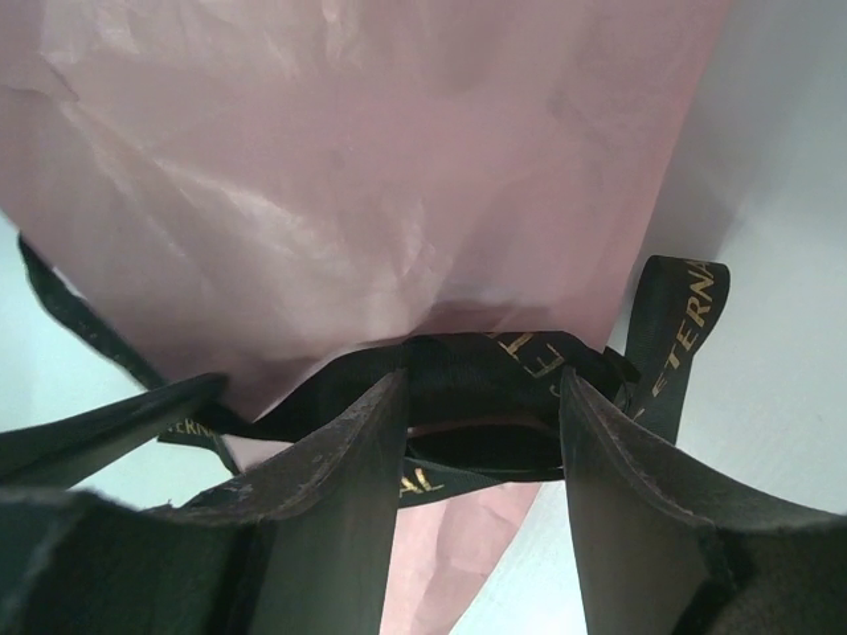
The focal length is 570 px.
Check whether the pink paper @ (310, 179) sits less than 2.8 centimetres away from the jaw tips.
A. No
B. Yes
A
